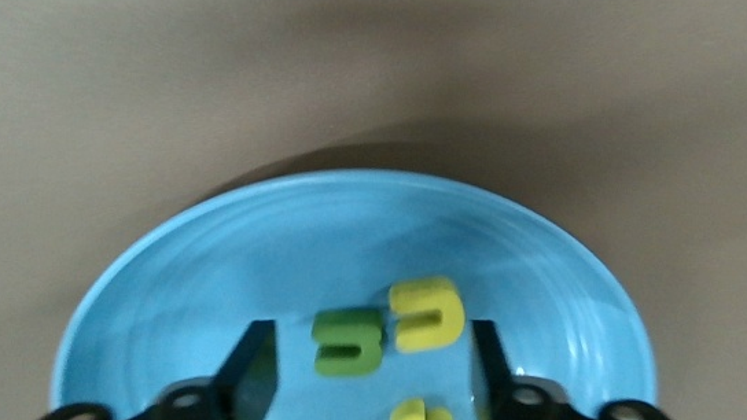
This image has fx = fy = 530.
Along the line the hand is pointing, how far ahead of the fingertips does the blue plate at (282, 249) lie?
Estimated 0.8cm.
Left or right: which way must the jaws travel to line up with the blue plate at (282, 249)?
The blue plate at (282, 249)? left.
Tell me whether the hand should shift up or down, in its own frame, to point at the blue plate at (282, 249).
Move up.
